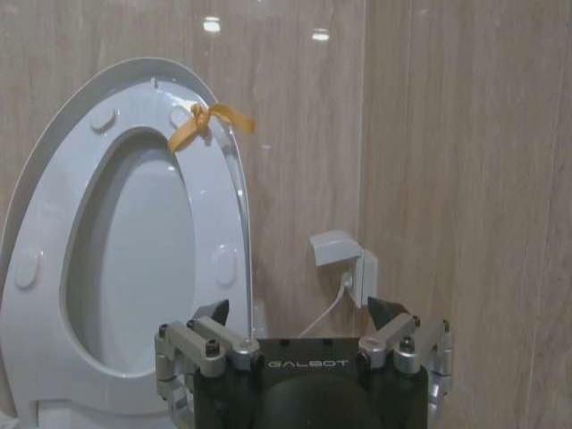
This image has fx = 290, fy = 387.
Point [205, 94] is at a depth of 47 cm.
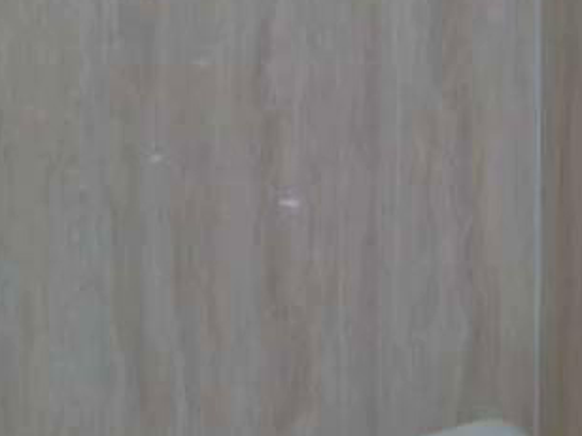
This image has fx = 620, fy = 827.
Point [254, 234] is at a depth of 65 cm.
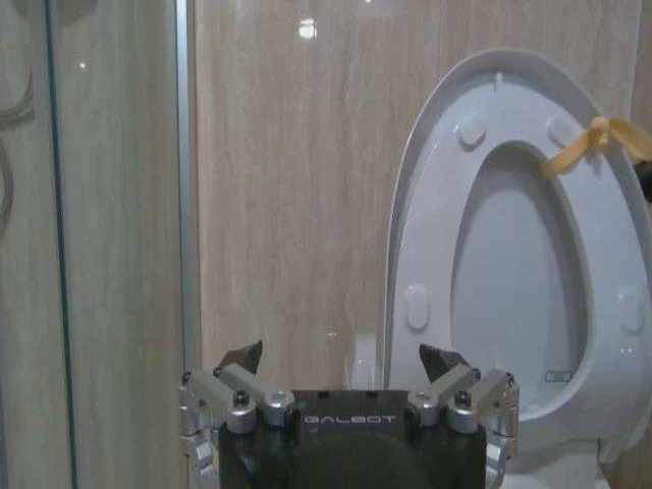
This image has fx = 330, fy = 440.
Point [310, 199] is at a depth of 79 cm.
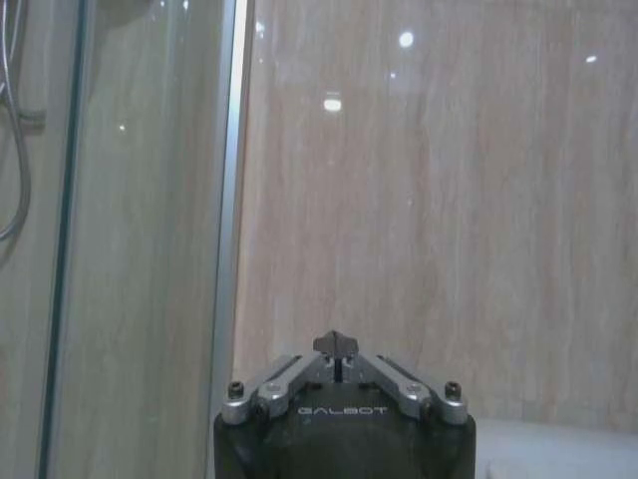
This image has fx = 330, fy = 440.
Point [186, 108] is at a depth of 60 cm.
